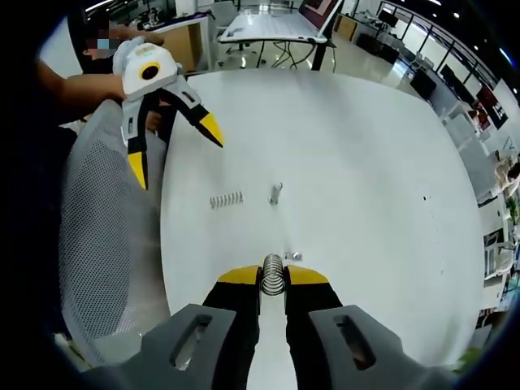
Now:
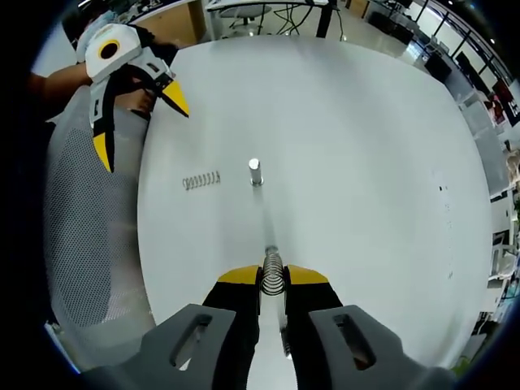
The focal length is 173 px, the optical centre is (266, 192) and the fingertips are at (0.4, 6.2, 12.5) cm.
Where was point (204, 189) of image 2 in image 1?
[229, 208]
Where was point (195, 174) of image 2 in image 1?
[221, 194]
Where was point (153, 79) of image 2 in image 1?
[189, 108]
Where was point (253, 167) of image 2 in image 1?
[277, 188]
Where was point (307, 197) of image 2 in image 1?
[314, 212]
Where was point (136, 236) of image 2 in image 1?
[159, 252]
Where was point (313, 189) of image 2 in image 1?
[318, 205]
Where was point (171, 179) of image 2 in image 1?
[196, 198]
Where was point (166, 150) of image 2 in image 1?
[189, 172]
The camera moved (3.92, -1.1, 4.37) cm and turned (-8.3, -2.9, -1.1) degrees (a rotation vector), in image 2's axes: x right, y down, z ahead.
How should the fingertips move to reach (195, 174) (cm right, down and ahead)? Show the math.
Same point in image 1: (221, 194)
Lens distortion: too large to triangulate
Depth by eye ≈ 22.6 cm
Right of the camera ≈ -10.0 cm
Down from the camera ≈ -2.6 cm
From the fingertips = (right, down, depth) - fingertips = (-10.0, -2.6, 22.6) - (0.4, 6.2, 12.5) = (-10.4, -8.8, 10.1) cm
Between the fingers? no
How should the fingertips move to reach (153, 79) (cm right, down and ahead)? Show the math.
Same point in image 1: (189, 108)
Lens distortion: too large to triangulate
Depth by eye ≈ 13.8 cm
Right of the camera ≈ -13.5 cm
Down from the camera ≈ -13.5 cm
From the fingertips = (right, down, depth) - fingertips = (-13.5, -13.5, 13.8) - (0.4, 6.2, 12.5) = (-13.9, -19.7, 1.3) cm
Between the fingers? no
